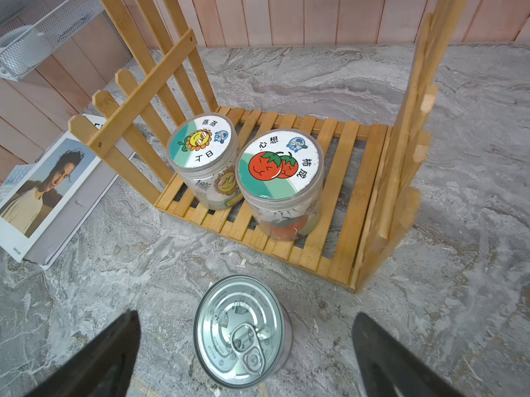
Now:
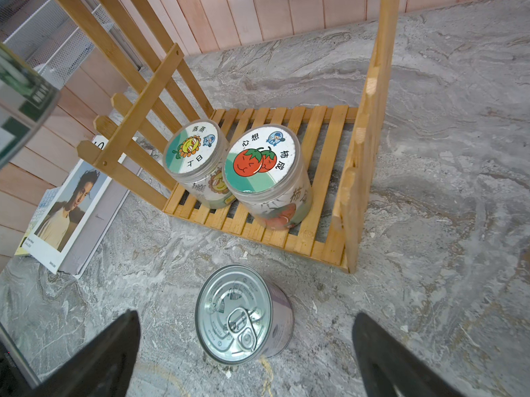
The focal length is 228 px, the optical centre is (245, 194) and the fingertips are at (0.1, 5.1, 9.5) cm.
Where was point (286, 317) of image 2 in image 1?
[290, 335]
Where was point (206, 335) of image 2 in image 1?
[205, 351]
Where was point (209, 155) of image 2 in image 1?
[221, 152]
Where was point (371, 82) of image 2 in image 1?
[428, 99]
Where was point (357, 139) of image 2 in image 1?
[415, 158]
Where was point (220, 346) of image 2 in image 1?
[221, 365]
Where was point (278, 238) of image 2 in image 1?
[282, 249]
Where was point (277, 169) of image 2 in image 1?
[299, 177]
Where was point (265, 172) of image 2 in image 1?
[285, 178]
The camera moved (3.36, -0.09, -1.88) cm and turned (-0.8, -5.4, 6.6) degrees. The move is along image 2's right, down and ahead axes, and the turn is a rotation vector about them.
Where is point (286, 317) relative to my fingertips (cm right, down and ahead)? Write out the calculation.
Same point in image 1: (290, 335)
Lens distortion: small
With the camera's turn undone = (290, 335) rotated by (0.8, 5.4, -6.6) degrees = (329, 327)
Shift in x = 329 - 286 = 43 px
Pixels from centre = 329 - 245 = 84 px
Depth = (focal length * move right - pixels from centre * move ahead) / shift = (228 * 3.36 - 84 * (-1.88)) / 43 = (766.08 - (-157.92)) / 43 = 924 / 43 = 21.5 cm
Right of the camera: about 3.9 cm
Down from the camera: about 10.8 cm
Offset = (right, down, depth) - fingertips = (3.9, 10.8, 21.5) - (0.1, 5.1, 9.5) = (3.8, 5.7, 12.0) cm
Is that point where the fingertips would close? no
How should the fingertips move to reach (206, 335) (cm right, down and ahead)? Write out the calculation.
Same point in image 1: (205, 351)
Lens distortion: small
With the camera's turn undone = (205, 351) rotated by (0.8, 5.4, -6.6) degrees = (245, 347)
Shift in x = 245 - 206 = 39 px
Pixels from centre = 245 - 245 = 0 px
Depth = (focal length * move right - pixels from centre * move ahead) / shift = (228 * 3.36 - 0 * (-1.88)) / 39 = (766.08 - 0) / 39 = 766.08 / 39 = 19.6 cm
Right of the camera: about -3.3 cm
Down from the camera: about 11.3 cm
Offset = (right, down, depth) - fingertips = (-3.3, 11.3, 19.6) - (0.1, 5.1, 9.5) = (-3.4, 6.2, 10.1) cm
Is that point where the fingertips would close? no
